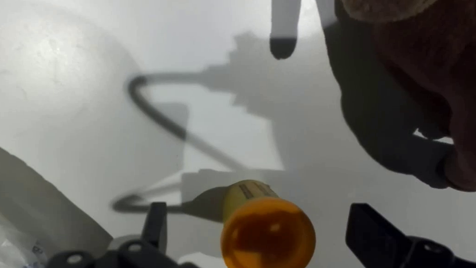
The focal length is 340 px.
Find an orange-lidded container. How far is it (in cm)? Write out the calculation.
Pixel: (268, 240)
Opposite edges: (222, 230), (315, 236)
Size in pixels = √((315 − 222)² + (236 − 230)²) = 93 px
Actual size ≈ 4.8 cm
Distance = focal length × actual size / size in pixels = 340 × 4.8 / 93 = 17.5 cm
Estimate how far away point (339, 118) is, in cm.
21.7
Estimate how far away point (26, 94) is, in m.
0.205
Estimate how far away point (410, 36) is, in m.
0.161
